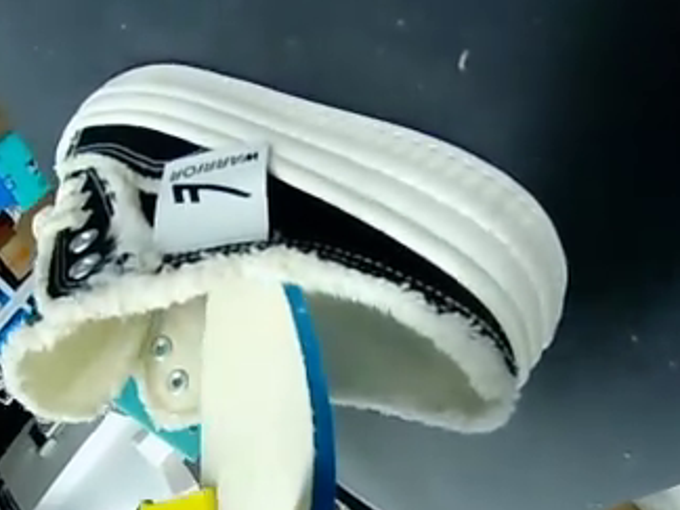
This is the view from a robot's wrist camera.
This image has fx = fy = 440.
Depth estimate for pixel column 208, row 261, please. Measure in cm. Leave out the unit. 10.7
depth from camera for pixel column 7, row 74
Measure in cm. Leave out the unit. 29.9
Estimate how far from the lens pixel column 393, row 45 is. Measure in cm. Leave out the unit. 10.8
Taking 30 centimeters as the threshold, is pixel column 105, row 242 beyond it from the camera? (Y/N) N
